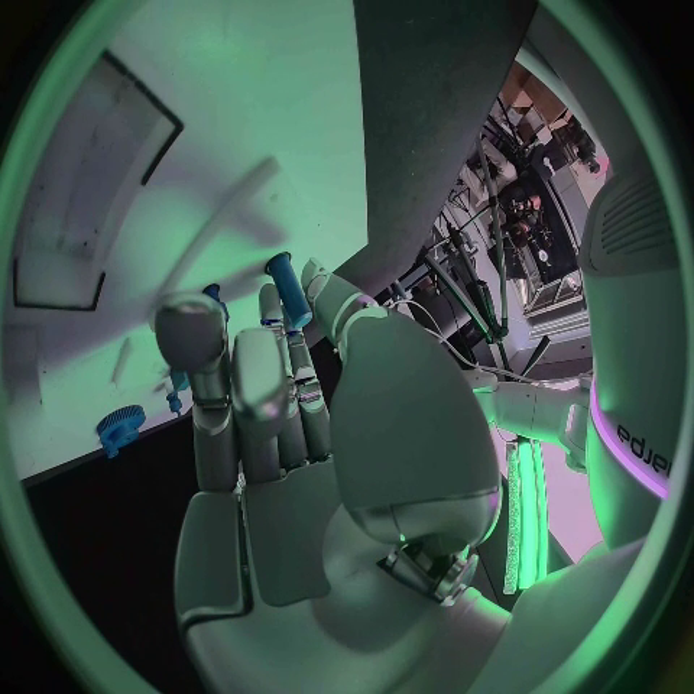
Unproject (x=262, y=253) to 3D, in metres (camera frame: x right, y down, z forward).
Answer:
(-0.053, -0.050, 0.119)

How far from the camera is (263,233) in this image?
0.348 feet

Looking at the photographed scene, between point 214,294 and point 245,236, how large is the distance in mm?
36

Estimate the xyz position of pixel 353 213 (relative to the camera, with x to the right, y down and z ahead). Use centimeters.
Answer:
(1.0, -9.4, 15.6)

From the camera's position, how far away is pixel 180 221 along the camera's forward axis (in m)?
0.062

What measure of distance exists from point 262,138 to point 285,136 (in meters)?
0.011

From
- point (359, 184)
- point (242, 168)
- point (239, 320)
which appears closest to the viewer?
point (242, 168)

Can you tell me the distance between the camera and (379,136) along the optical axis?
0.096 m

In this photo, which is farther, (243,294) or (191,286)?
(243,294)

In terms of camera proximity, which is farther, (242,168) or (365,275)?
(365,275)

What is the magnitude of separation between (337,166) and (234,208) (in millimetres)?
65

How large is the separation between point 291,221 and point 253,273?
0.135 ft

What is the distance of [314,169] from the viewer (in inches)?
3.65

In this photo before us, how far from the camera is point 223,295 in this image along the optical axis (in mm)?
124

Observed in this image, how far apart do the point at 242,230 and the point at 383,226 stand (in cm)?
18.0

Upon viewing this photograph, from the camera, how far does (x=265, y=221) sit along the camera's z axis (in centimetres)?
9.9

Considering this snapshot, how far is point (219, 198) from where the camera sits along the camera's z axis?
6.9 cm

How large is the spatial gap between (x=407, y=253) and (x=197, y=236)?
1.363 feet

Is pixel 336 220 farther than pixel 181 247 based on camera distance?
Yes

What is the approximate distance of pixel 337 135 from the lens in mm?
80

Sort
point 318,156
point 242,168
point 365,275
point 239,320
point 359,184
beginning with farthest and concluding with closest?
point 365,275, point 239,320, point 359,184, point 318,156, point 242,168

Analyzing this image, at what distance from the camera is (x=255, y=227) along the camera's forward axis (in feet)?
0.320

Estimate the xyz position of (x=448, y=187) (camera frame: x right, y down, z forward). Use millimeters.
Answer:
(155, -184, 219)
